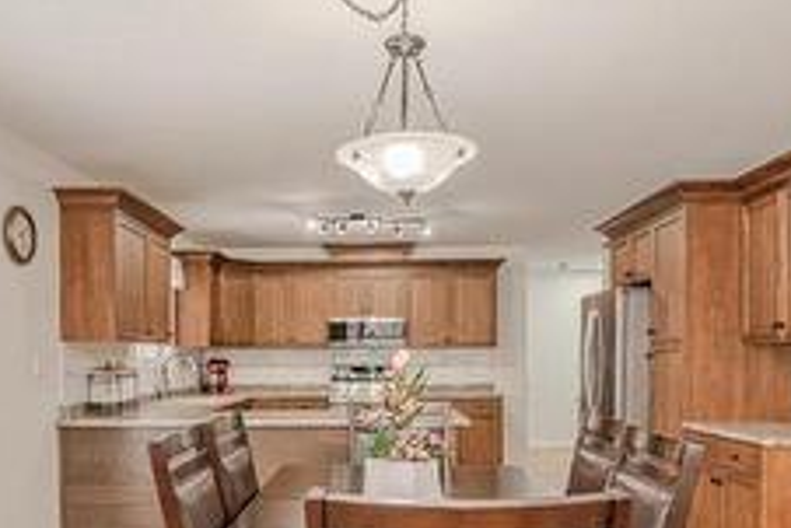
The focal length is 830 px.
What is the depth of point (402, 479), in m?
2.50
